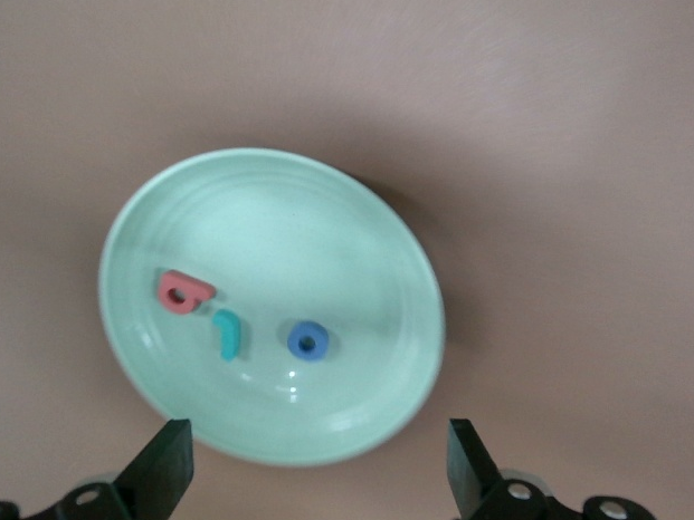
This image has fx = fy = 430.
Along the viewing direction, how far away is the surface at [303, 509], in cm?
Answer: 32.6 cm.
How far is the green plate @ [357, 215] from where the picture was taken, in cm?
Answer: 23.7 cm.
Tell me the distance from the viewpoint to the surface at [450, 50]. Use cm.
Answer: 21.1 cm.
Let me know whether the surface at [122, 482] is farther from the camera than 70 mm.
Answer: Yes.
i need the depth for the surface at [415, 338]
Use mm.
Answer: 250 mm.
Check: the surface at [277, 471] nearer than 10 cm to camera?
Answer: No.
